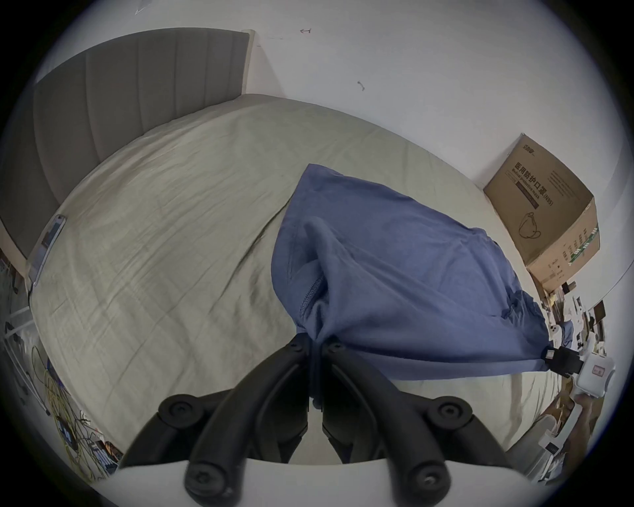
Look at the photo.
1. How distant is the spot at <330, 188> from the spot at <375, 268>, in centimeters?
15.2 cm.
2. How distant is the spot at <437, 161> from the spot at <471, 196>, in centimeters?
23.2 cm.
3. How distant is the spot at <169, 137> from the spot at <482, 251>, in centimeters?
76.5 cm.
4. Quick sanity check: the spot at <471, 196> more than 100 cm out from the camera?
No.
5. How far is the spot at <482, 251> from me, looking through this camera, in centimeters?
29.7 cm.
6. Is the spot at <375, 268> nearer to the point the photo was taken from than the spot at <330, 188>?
Yes.
